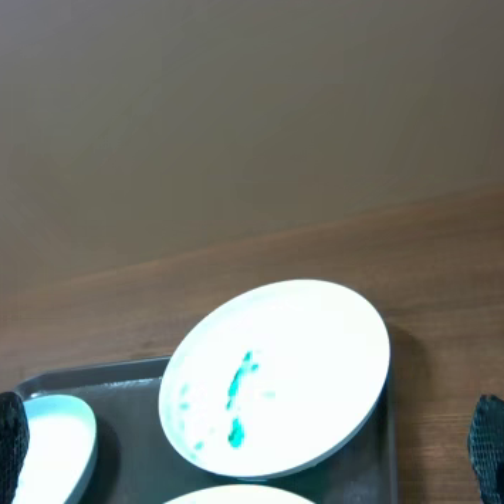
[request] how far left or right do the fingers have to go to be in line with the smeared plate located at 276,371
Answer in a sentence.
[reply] My estimate is 2.0 cm to the right.
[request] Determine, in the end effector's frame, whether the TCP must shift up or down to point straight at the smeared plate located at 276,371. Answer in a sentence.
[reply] Move the gripper down.
